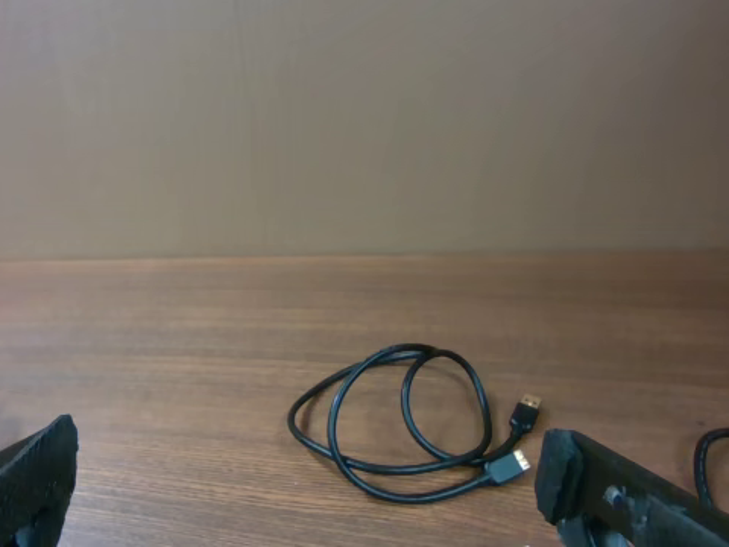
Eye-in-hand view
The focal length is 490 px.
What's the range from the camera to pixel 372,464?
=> 12.7 inches
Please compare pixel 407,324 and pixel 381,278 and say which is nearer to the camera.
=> Pixel 407,324
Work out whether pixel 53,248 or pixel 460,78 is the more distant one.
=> Pixel 53,248
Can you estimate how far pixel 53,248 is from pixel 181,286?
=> 10.5 inches
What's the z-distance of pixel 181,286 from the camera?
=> 23.0 inches
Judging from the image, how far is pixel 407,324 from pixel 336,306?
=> 3.2 inches
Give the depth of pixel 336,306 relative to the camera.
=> 20.4 inches
